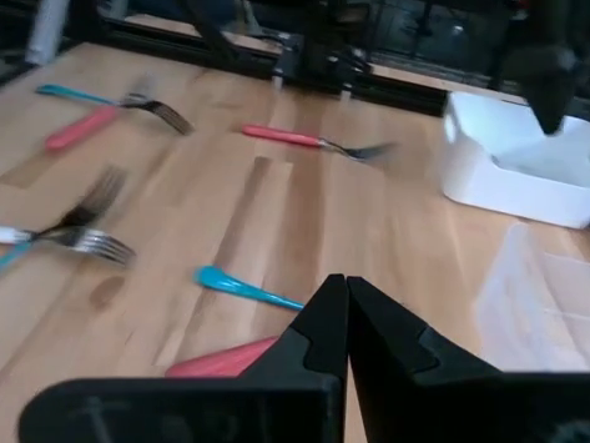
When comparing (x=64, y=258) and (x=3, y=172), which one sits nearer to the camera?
(x=64, y=258)

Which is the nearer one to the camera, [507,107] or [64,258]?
[64,258]

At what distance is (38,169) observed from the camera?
1.302ft

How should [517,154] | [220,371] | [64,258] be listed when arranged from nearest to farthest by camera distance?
[220,371] < [64,258] < [517,154]

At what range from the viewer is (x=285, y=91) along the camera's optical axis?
62.1cm

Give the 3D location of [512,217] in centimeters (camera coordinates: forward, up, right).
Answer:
(45.9, 0.4, 25.2)

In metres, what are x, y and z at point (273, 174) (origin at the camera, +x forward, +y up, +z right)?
(0.451, 0.052, -0.023)

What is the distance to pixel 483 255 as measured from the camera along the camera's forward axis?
15.79 inches

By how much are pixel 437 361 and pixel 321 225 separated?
0.336 meters

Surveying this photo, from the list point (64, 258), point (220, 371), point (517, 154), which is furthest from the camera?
point (517, 154)

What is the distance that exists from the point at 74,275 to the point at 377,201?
295mm

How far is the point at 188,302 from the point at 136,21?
1.949 feet

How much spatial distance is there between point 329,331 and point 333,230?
0.324 metres

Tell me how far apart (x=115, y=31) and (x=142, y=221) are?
0.442 m

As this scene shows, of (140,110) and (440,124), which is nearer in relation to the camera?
(140,110)

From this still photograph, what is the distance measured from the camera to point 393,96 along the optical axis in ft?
2.082

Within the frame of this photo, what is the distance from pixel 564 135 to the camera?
0.510 metres

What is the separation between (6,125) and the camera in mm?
442

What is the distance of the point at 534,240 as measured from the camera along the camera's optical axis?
43.1cm

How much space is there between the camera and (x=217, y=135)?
495mm

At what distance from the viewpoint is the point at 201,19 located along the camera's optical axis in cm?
59.9

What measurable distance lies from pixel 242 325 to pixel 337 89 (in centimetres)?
44.5

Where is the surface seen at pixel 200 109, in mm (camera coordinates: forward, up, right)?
(536, 147, -124)
